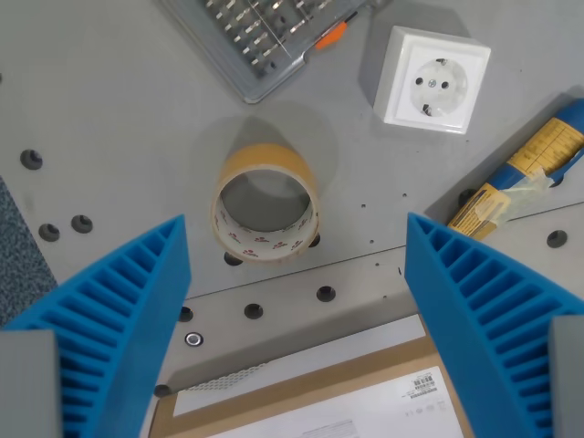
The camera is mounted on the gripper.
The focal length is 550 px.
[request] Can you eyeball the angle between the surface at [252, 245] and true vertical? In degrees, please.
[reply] 2°
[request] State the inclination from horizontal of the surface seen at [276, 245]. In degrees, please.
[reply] 88°
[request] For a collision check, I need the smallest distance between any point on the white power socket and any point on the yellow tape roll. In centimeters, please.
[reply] 6.7 cm
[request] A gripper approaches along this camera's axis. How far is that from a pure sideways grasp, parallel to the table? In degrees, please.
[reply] 64°
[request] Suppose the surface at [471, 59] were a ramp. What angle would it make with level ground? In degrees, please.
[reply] 4°
